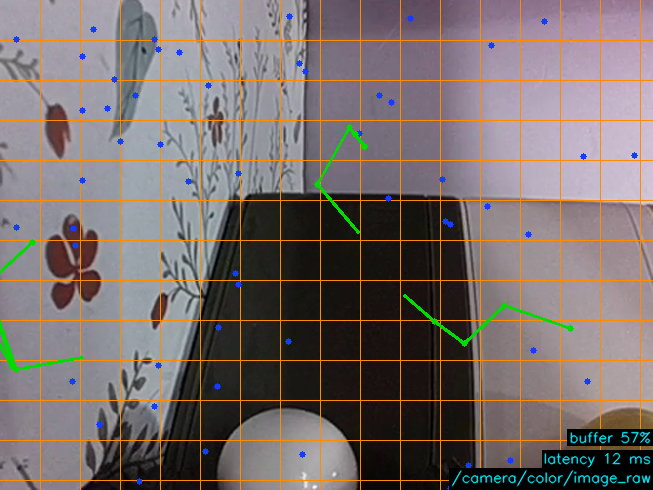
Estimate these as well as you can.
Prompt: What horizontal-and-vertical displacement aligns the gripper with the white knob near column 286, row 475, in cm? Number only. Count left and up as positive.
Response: (0.3, 0.9)

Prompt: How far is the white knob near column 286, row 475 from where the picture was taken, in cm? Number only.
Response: 8.5

